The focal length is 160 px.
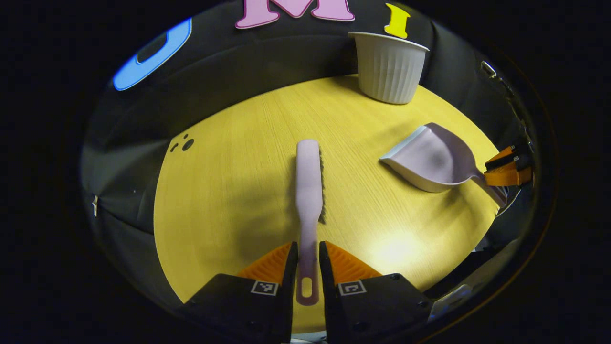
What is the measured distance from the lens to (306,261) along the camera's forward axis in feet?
0.401

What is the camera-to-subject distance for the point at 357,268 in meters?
0.083

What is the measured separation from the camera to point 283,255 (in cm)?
10.8

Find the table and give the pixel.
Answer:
[229,191]

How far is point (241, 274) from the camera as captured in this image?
7.3 cm

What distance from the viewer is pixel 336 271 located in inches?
3.26

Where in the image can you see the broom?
(308, 177)

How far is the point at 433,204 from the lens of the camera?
0.629 feet
